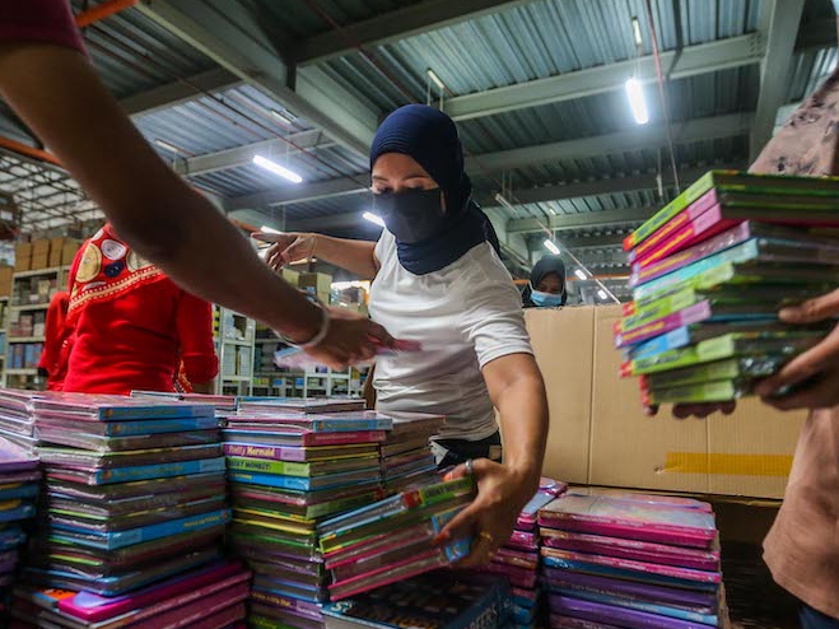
Input: Straight-line distance, the surface at 587,339 to the children's picture book near 630,520? Answer in a sentence.
Output: I'd say 775 millimetres.
Input: What's the range from the camera to the children's picture book near 630,520? Tell me briefly.
Output: 914 millimetres, roughly.
Input: Camera distance of the cardboard box near 677,441? Tell me briefly.
Output: Approximately 1468 millimetres.
Input: Compute the depth of the green book near 745,185 in camera coordinates. Answer in a sentence.
Output: The green book near 745,185 sits about 667 millimetres away.
Input: depth of the surface at 810,551
Tell me briefly.
Output: Depth: 796 millimetres.
Input: Report the depth value at the surface at 587,339. Answer in a sentence.
Output: I'd say 1638 millimetres.
Input: The surface at 442,173 vs the surface at 134,504, which is nearer the lens? Answer in a sentence.
Output: The surface at 134,504 is the nearer one.
Input: Could you work out the distance between the surface at 442,173 and the green book near 745,185? Answer in a sentence.
Output: It comes to 651 millimetres.
